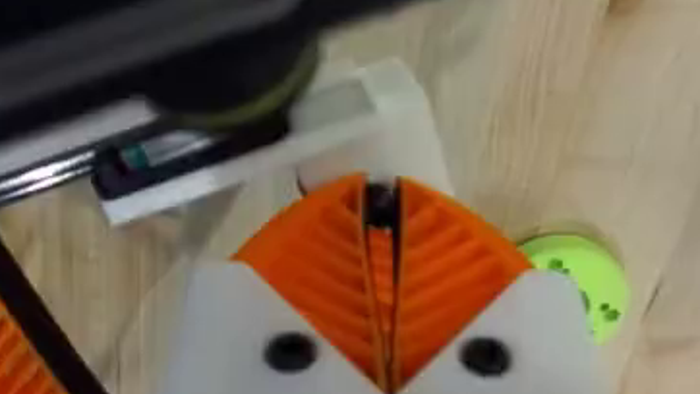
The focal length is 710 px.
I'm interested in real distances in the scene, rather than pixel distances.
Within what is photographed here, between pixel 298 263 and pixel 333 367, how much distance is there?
3.6 centimetres

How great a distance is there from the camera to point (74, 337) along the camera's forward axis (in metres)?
0.439

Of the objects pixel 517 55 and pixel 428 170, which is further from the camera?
pixel 517 55

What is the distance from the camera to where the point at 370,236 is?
181mm

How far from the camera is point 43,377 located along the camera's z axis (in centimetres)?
22.5

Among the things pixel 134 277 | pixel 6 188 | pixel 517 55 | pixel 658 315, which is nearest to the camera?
pixel 6 188

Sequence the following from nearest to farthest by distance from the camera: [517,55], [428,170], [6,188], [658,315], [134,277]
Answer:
[6,188], [428,170], [517,55], [134,277], [658,315]

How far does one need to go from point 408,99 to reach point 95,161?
0.078 metres

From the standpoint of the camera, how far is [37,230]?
0.400 meters

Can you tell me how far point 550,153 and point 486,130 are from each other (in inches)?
1.64

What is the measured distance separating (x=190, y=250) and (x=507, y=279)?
0.923 feet

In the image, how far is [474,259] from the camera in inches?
6.63

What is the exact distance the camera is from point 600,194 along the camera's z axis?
0.414 metres

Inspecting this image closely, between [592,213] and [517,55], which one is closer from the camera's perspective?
[517,55]

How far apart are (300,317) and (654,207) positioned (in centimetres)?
33.3

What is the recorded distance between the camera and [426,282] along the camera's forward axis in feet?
0.541

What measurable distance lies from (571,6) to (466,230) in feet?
0.743

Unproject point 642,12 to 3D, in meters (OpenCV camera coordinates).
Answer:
(0.152, -0.096, 0.360)

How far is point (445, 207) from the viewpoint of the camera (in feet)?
0.587

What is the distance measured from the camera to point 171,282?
42.4 centimetres

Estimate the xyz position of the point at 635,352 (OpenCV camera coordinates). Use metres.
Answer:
(0.194, 0.106, 0.480)

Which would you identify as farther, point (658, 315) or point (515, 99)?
point (658, 315)

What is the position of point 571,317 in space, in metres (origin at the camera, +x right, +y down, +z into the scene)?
(0.047, 0.025, 0.149)
